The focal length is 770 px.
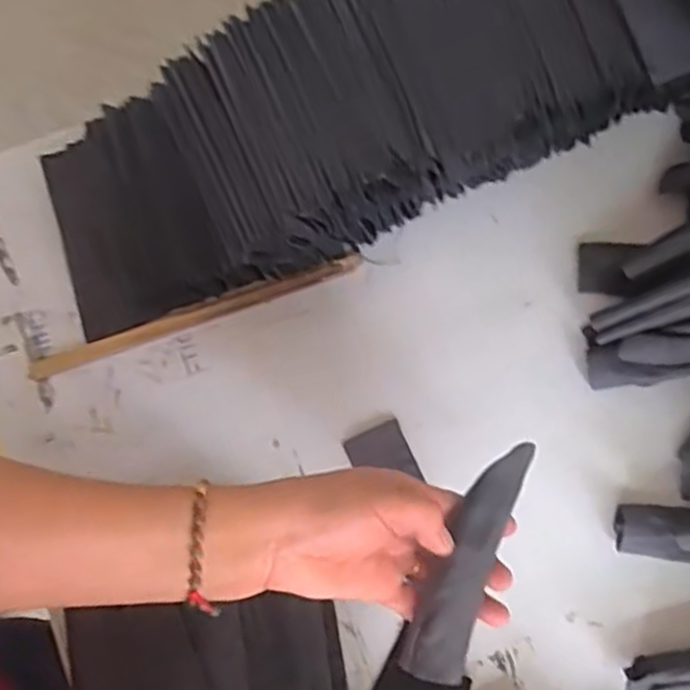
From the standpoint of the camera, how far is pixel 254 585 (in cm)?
40.6

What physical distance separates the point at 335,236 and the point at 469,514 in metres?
0.25

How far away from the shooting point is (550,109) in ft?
1.84

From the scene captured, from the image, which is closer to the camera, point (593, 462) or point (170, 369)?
point (593, 462)

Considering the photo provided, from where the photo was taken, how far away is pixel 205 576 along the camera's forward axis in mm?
388

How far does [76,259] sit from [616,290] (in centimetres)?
42.6

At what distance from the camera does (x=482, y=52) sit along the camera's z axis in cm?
57.2

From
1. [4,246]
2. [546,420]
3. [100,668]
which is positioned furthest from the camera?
[4,246]

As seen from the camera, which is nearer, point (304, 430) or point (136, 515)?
point (136, 515)

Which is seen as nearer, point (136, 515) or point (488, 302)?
point (136, 515)

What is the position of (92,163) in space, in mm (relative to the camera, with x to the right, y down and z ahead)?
(-195, -137, 684)

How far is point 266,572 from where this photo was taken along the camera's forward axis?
403 mm

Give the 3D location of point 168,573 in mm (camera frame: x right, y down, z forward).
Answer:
(-88, 115, 388)

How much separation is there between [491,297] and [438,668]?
0.30 meters

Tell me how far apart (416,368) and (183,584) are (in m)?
0.27

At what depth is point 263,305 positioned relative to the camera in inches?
25.09

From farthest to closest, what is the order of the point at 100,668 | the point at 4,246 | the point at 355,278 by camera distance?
1. the point at 4,246
2. the point at 355,278
3. the point at 100,668

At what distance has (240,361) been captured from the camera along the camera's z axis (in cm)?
62.7

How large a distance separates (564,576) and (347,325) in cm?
25.8

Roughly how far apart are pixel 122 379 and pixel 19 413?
0.08 m

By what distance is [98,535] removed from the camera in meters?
0.38

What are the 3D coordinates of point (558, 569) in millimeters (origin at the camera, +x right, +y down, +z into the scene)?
(155, 164, 530)

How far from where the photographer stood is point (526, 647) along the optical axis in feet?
1.69
